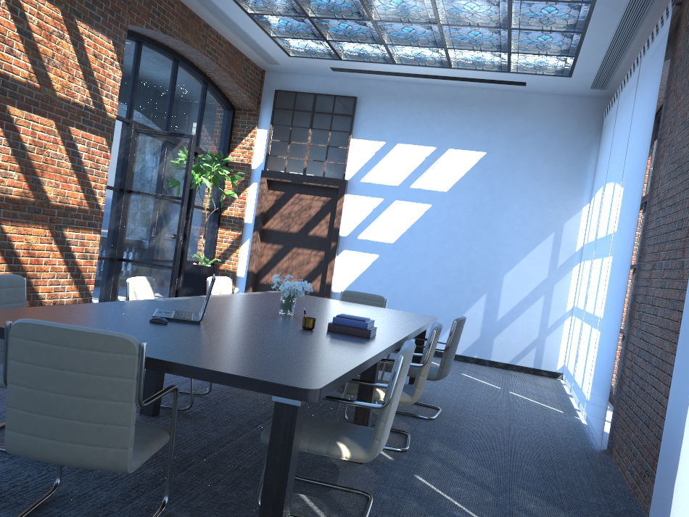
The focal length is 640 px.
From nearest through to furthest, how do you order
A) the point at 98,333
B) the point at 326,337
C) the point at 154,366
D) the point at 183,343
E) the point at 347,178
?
the point at 98,333 → the point at 154,366 → the point at 183,343 → the point at 326,337 → the point at 347,178

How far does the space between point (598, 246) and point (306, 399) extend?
232 inches

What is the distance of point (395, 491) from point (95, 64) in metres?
4.98

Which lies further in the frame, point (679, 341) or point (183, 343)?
point (679, 341)

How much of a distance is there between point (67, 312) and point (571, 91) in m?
7.64

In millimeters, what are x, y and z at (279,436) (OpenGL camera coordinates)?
(-260, -713, -2551)

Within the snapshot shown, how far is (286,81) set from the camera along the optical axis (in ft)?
33.4

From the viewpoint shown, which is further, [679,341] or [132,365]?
[679,341]

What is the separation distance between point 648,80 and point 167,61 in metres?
5.73

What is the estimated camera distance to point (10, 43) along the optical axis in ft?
17.4

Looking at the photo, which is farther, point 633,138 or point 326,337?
point 633,138

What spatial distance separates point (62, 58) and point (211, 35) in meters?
2.97

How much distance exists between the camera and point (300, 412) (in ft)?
8.45

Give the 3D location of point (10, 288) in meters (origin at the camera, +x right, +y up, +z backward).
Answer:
(-1.99, -0.18, -3.84)

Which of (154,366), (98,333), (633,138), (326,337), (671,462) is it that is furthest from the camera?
(633,138)

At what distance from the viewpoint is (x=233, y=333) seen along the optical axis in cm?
358

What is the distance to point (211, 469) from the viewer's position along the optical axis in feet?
12.0

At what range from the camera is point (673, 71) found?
17.1 ft

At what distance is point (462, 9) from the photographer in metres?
6.73

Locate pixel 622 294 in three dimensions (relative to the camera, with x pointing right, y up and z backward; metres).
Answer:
(2.36, -0.31, -5.44)

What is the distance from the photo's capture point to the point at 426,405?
608 centimetres

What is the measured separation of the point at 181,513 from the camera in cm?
304

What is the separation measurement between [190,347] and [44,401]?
67 centimetres
